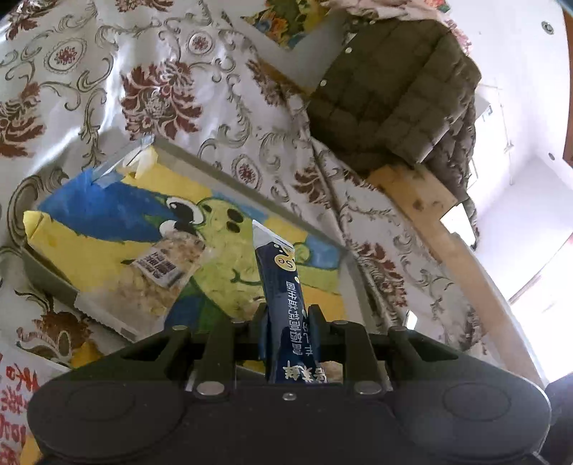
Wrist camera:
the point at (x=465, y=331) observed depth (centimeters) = 36.8
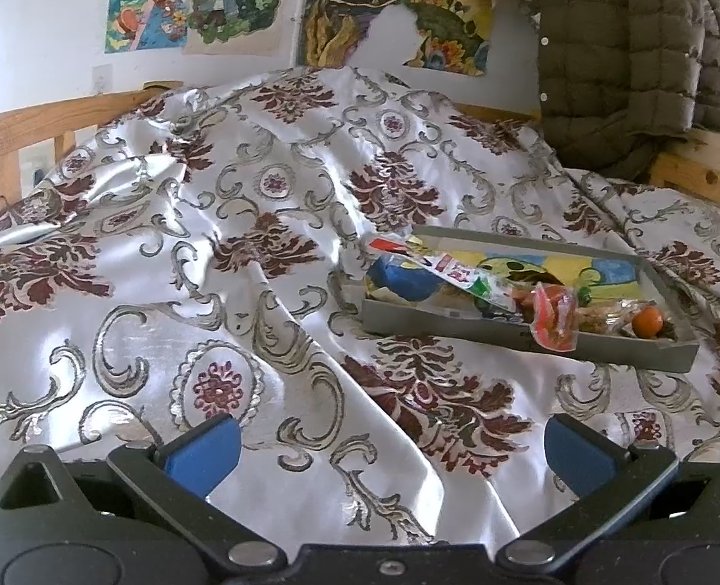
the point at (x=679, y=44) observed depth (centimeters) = 65.7
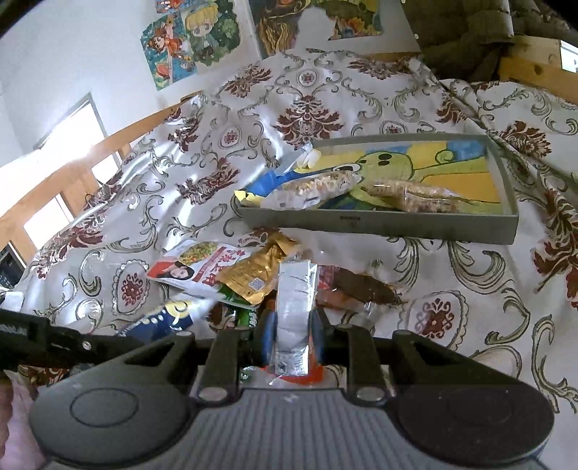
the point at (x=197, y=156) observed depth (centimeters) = 61.5
